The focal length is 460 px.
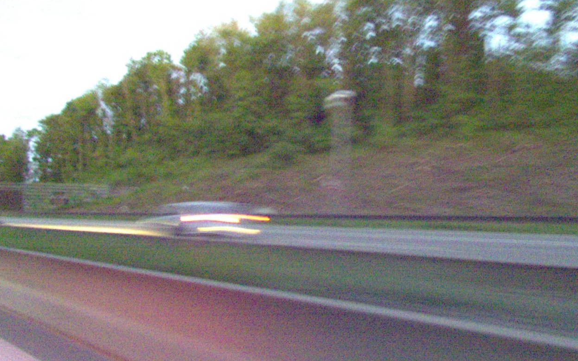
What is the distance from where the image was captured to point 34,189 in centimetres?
7114

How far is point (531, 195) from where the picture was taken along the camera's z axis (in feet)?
101

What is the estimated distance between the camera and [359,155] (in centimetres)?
5344

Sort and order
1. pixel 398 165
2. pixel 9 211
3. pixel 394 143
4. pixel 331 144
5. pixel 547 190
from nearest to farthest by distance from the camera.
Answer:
pixel 547 190, pixel 398 165, pixel 394 143, pixel 331 144, pixel 9 211

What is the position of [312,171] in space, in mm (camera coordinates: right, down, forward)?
(2762, -986, 52924)

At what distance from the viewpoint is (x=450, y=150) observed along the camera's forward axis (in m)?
44.9

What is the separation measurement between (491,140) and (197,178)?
132 feet

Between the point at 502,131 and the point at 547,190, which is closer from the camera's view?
the point at 547,190

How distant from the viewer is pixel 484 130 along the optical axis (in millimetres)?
48319

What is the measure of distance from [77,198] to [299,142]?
35.5 metres

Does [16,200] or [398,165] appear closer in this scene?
[398,165]

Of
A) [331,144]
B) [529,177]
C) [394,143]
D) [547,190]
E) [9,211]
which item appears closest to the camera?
[547,190]

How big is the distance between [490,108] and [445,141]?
379 inches

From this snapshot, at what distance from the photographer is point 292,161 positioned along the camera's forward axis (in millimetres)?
58804

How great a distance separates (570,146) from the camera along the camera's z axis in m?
37.2

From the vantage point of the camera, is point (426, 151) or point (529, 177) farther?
point (426, 151)

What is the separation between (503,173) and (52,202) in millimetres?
63099

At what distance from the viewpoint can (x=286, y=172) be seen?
56545 mm

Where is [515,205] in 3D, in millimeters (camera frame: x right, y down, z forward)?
(15226, 1605, 30366)

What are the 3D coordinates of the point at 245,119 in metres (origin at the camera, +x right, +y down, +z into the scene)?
(-6.29, -8.80, 69.76)

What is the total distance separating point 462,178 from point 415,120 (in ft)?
59.3

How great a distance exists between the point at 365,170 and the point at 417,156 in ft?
17.7

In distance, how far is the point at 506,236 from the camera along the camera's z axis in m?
17.9
